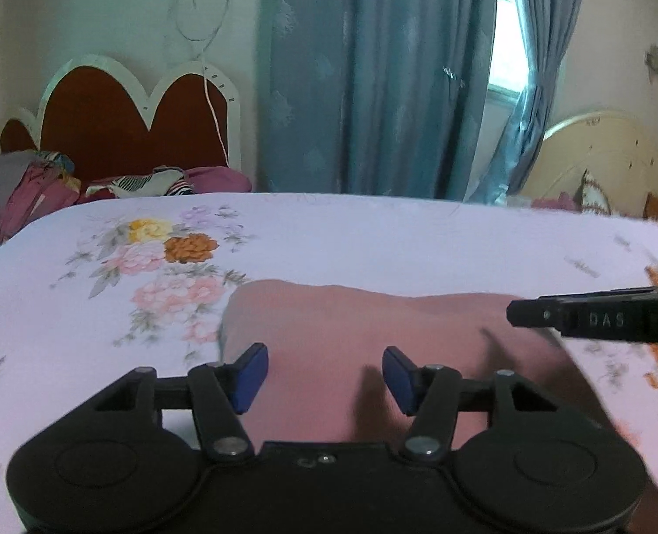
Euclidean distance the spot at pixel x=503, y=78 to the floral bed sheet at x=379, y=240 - 126.9 cm
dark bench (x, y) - not in this picture
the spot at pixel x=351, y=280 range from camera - 34.3 cm
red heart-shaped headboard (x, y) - x=125, y=113
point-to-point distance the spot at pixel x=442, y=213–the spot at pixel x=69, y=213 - 63.1 cm
